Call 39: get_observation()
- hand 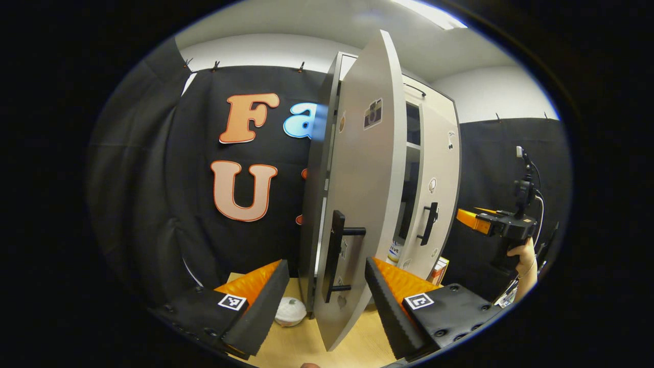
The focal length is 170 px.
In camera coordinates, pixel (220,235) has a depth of 66.7 centimetres.
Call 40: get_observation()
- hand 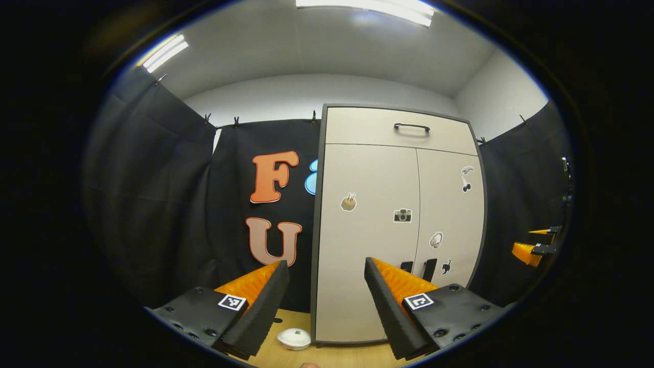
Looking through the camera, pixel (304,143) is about 95.3 centimetres away.
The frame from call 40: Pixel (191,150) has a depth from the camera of 70.1 centimetres.
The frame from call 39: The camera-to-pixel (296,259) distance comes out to 77.7 centimetres.
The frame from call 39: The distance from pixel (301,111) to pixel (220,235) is 80.9 centimetres.
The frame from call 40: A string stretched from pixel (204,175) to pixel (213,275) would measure 68.8 centimetres.
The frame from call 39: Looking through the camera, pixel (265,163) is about 68.8 centimetres away.
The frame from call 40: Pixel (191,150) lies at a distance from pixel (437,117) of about 124.3 centimetres.
